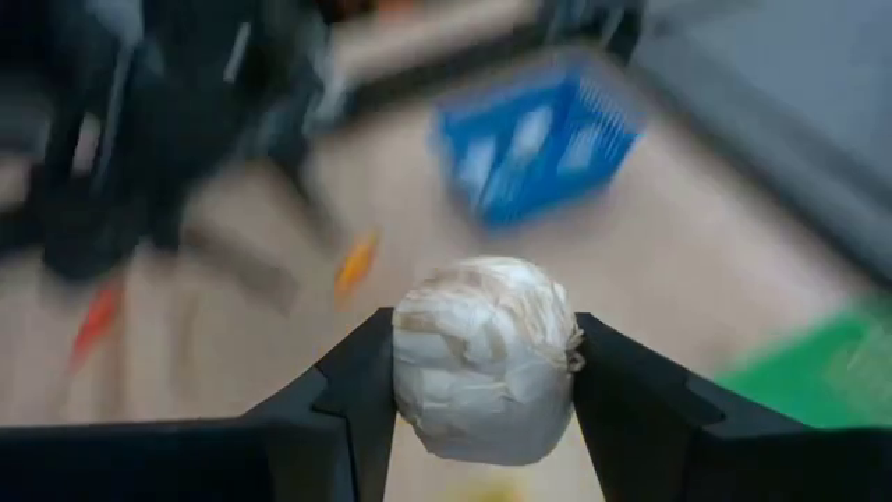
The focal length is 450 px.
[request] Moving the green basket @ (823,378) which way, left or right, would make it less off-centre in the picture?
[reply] left
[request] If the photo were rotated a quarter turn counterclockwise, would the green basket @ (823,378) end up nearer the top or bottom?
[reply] top
